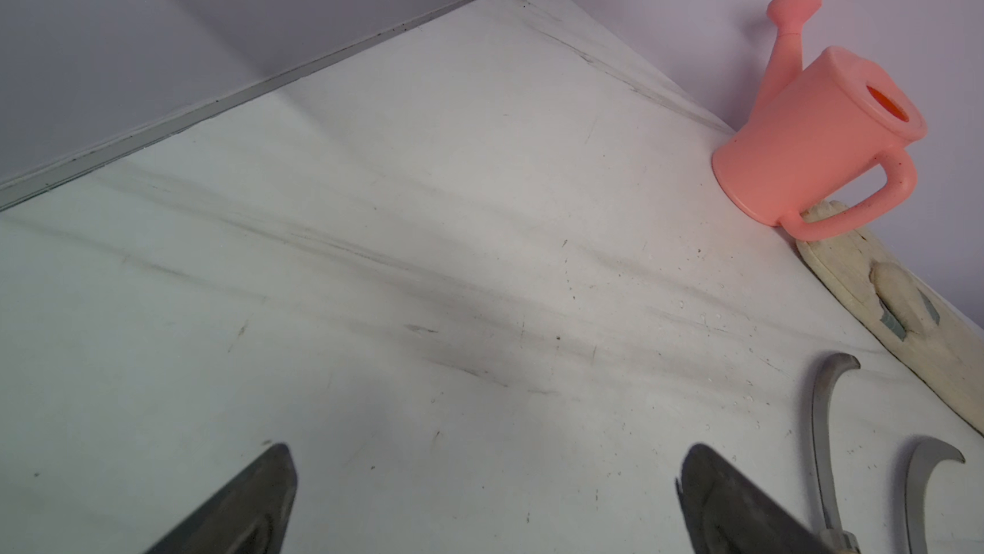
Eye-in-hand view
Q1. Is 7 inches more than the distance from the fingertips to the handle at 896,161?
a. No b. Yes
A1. a

